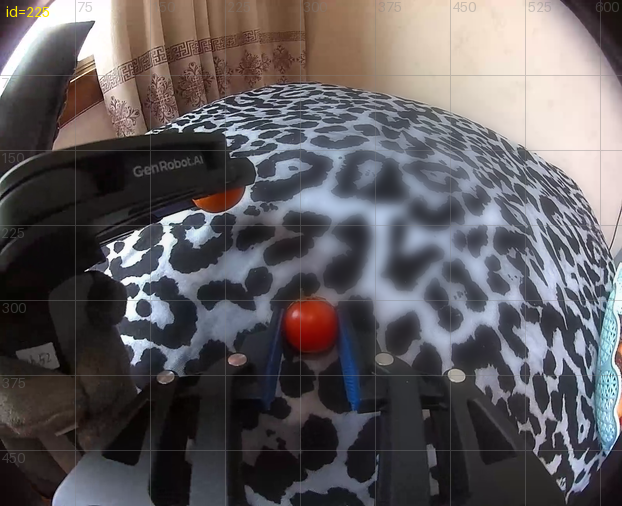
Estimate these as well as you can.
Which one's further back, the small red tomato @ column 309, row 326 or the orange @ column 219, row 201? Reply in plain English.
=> The orange is more distant.
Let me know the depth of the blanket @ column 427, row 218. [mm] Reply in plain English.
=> Its depth is about 170 millimeters.
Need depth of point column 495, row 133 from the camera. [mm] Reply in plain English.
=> Somewhere near 280 millimeters.
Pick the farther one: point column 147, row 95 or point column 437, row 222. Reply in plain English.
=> Point column 147, row 95 lies farther out.
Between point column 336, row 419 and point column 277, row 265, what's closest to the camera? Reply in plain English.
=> Should be point column 336, row 419.
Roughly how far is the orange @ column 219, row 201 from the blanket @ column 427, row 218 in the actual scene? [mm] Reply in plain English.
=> About 152 millimeters.
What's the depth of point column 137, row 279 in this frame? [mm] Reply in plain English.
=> I'd say 148 millimeters.
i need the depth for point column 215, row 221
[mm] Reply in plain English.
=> The depth is 178 millimeters.
